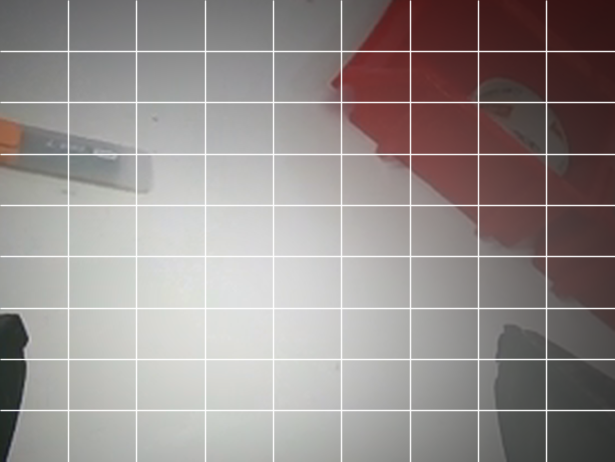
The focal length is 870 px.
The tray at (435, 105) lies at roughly 53.8 cm from the camera.
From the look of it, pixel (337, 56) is 61.1 cm from the camera.
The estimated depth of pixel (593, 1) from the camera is 69.7 cm.
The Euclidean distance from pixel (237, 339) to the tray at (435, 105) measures 19.1 cm.
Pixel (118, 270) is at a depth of 45.3 cm.
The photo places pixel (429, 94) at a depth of 53.3 cm.
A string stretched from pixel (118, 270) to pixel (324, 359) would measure 12.6 cm.
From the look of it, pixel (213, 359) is 45.7 cm from the camera.
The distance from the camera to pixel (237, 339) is 47.0 cm.
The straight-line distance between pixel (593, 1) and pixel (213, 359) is 44.4 cm.
